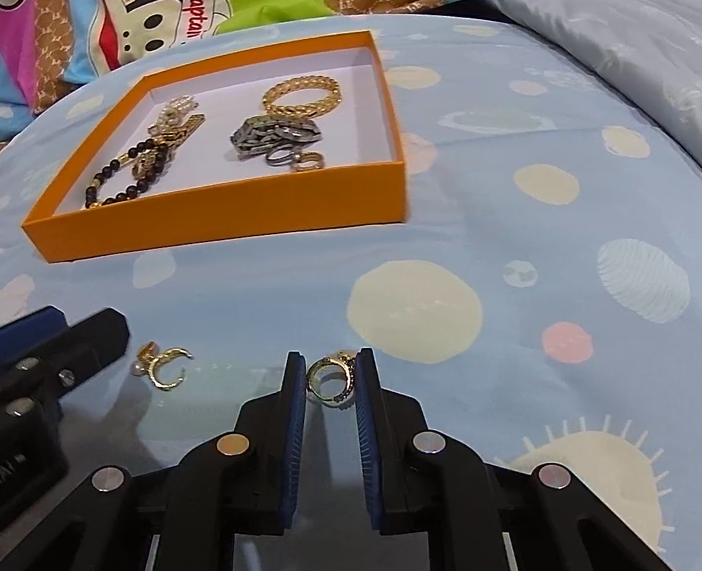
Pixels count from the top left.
Operator: Please compare the pearl at (164,366) and the orange box at (211,225) and say which is nearer to the camera.
Robot: pearl
Operator: Estimate the distance from the camera to pixel (552,179). (in centimetres)
Robot: 18.9
Operator: Distance of pixel (97,184) from the lens, in centimetres?
Robot: 23.2
Operator: What's the straight distance from the pearl at (164,366) over to the orange box at (211,225), in centimetres?
Robot: 6.8
Operator: what's the real distance pixel (599,103) to pixel (97,184)
(in centimetres)
Robot: 36.4
Operator: Please determine how far apart pixel (318,192) and pixel (22,255) are. (in centimetres)
Robot: 20.5
